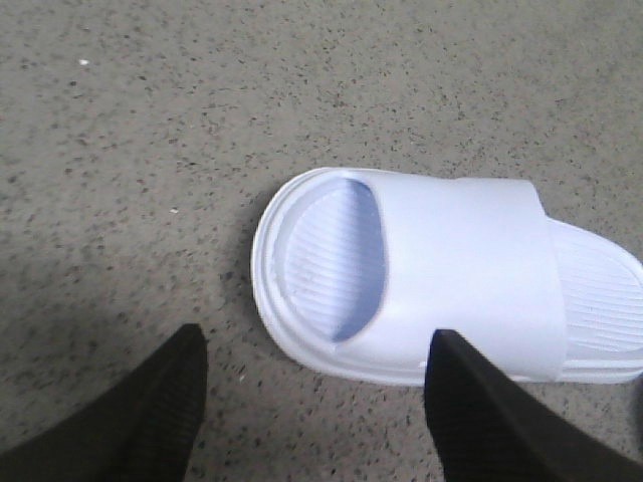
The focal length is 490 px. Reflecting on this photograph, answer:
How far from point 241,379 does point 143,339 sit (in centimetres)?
4.1

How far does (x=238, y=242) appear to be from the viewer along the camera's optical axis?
8.65 inches

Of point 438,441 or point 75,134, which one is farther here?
point 75,134

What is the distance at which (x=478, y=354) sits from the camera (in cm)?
10.1

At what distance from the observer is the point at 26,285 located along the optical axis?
179 mm

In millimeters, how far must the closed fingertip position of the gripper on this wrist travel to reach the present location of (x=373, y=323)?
74

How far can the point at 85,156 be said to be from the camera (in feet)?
0.68

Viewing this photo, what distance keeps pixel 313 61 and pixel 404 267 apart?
0.14 m

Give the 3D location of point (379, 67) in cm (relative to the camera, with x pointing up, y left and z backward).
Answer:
(9.4, -3.5, -30.4)

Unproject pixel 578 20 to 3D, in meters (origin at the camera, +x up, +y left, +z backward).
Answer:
(0.174, -0.222, -0.435)

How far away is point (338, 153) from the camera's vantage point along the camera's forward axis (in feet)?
0.86

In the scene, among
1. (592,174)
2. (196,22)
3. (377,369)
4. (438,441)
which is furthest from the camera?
(592,174)

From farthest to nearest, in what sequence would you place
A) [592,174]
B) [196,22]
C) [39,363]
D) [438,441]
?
[592,174], [196,22], [39,363], [438,441]

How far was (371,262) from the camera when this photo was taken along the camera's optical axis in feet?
0.69

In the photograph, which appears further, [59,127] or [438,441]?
[59,127]

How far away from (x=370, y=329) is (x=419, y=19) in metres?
0.24

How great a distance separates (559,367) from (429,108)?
0.552 ft

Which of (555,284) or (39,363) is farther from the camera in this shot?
(555,284)

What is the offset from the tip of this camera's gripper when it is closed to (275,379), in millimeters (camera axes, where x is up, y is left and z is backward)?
(-32, 19, -87)

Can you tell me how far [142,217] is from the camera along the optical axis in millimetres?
206

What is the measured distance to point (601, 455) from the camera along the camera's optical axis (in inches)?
2.74

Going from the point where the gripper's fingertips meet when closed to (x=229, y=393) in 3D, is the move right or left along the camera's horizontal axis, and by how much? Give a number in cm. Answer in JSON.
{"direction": "left", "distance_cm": 3.6}

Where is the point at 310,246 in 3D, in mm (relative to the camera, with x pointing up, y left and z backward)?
(-11, 5, -206)

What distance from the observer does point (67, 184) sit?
0.652 feet

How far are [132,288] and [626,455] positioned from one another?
10.41 inches

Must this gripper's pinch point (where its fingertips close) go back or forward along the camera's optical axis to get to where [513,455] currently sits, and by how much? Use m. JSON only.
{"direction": "back", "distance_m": 0.044}

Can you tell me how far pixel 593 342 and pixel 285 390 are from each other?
0.13 meters
